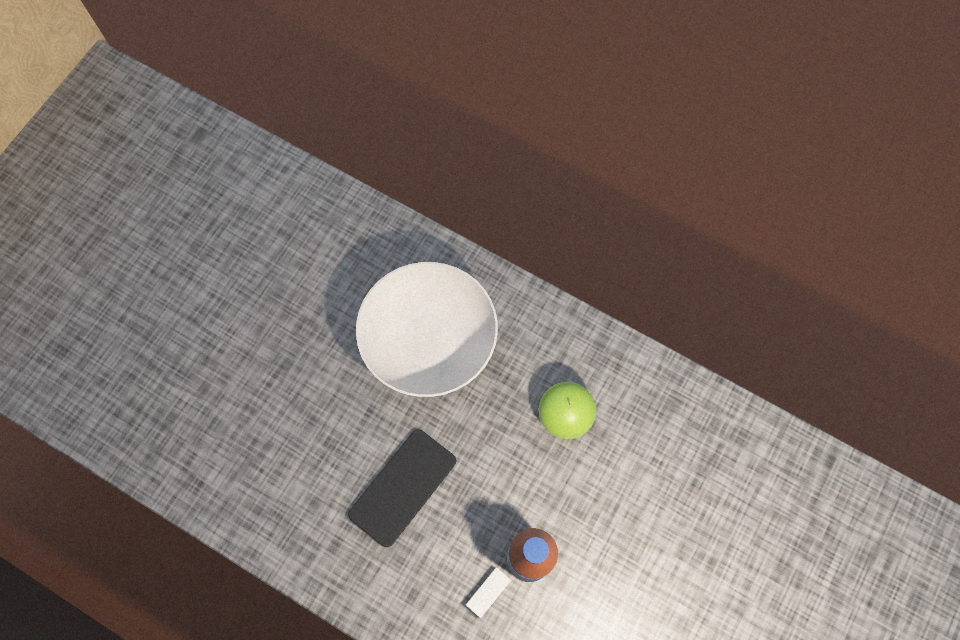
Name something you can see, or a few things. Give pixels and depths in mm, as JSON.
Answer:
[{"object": "bowl", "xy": [426, 329], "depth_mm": 1310}, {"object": "block", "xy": [488, 592], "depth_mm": 1183}]

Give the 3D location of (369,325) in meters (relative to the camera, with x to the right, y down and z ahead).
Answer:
(-0.157, 0.008, 1.279)

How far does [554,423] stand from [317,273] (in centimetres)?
42.1

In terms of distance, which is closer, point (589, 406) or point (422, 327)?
point (589, 406)

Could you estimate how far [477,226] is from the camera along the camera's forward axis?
2.14 m

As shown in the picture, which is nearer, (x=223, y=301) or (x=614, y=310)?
(x=223, y=301)

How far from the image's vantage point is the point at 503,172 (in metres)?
2.18

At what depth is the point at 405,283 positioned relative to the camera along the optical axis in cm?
130.0

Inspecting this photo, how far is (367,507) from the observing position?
122.5 cm

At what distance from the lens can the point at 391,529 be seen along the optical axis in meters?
1.22

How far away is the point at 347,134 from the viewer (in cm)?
221.5

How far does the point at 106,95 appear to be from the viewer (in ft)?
4.72

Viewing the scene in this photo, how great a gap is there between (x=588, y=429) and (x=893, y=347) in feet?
3.73

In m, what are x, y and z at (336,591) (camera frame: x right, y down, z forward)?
(-0.190, 0.360, 1.198)

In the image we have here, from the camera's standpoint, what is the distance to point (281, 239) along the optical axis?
1359mm

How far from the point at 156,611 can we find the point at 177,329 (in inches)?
32.83

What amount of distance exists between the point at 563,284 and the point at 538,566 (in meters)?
1.08

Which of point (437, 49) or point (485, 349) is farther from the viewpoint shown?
point (437, 49)
